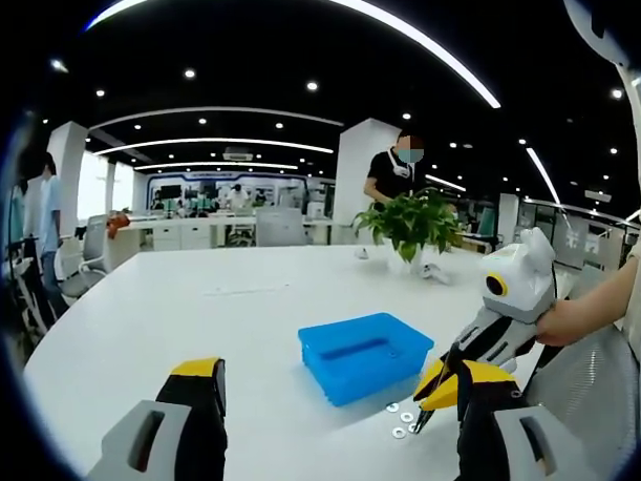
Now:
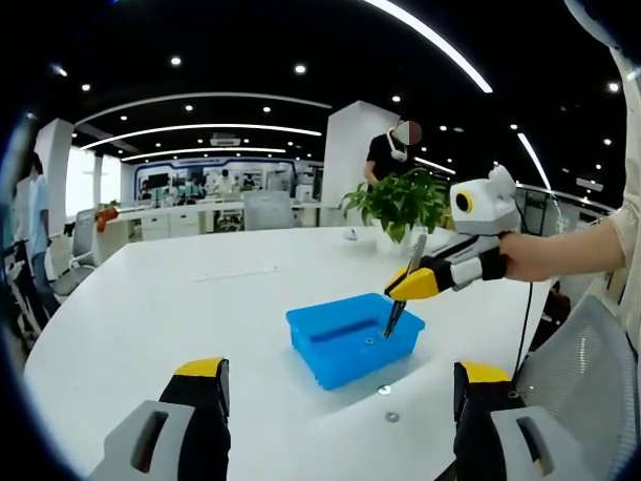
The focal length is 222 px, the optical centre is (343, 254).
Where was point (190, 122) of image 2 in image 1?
[203, 135]
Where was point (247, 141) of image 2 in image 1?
[259, 156]
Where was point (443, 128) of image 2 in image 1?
[453, 145]
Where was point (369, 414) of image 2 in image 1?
[377, 430]
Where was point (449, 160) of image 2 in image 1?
[459, 177]
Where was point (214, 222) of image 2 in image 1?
[225, 236]
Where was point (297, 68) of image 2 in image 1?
[309, 85]
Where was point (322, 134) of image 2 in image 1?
[334, 152]
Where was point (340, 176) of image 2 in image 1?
[351, 194]
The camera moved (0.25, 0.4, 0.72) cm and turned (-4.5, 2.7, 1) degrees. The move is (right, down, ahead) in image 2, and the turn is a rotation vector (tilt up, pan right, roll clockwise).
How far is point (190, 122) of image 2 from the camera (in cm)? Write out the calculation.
In image 1: (203, 135)
Lens distortion: too large to triangulate
Estimated depth ≈ 318.1 cm
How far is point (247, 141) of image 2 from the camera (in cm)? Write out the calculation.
In image 1: (259, 156)
Lens distortion: too large to triangulate
Estimated depth ≈ 430.8 cm
